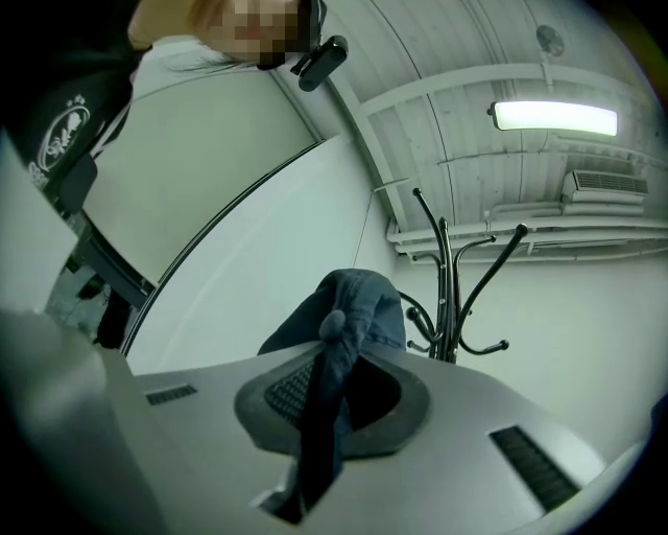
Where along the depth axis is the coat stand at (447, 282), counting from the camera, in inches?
About 12.5 in
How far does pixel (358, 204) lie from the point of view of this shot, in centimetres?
About 121.8 cm
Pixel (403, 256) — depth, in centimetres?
About 195.6 cm
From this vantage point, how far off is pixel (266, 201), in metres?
About 0.604 m
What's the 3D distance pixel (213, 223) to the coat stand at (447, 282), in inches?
About 33.7 in
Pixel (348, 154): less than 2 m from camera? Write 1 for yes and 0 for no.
1
